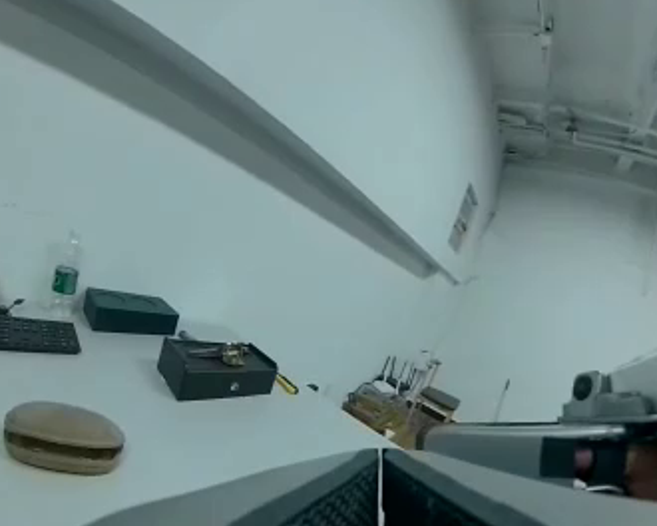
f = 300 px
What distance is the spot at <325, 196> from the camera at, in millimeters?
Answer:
1379 mm.
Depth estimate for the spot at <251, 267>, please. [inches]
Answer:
46.9 in.
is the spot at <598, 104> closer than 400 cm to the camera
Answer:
Yes.
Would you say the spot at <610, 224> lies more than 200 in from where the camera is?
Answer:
No.
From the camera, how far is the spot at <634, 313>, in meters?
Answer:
1.824 m.
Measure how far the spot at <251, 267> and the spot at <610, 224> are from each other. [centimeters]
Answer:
310.3 cm.
